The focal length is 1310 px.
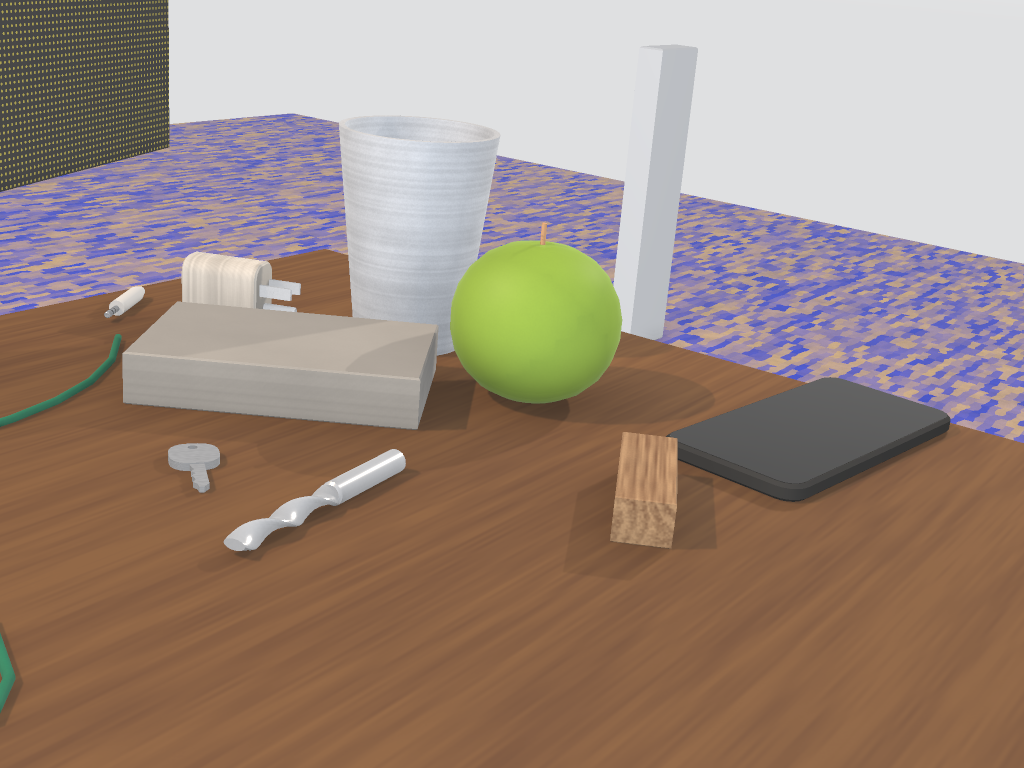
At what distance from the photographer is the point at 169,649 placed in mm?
405

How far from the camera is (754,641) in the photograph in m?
0.438

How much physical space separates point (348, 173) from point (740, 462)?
0.824ft

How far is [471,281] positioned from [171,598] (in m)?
0.235

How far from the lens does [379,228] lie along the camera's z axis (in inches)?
26.12

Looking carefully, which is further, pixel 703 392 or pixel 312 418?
pixel 703 392

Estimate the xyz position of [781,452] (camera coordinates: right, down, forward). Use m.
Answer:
(0.119, 0.030, 0.581)

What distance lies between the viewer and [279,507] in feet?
1.603

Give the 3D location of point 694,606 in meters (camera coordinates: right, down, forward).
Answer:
(0.064, 0.078, 0.458)

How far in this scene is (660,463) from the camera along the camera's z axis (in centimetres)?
52.8

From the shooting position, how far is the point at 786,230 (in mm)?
5011

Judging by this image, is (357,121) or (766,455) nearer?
(766,455)

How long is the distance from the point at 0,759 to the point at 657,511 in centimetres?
24.6

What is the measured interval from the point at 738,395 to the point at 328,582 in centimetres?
29.2

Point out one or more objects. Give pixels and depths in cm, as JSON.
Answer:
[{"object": "phone", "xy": [808, 437], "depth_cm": 60.1}, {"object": "charger", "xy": [234, 282], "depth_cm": 69.6}]

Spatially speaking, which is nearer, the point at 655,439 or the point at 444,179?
the point at 655,439

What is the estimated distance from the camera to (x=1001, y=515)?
1.821 feet

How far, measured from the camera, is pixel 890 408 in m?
0.649
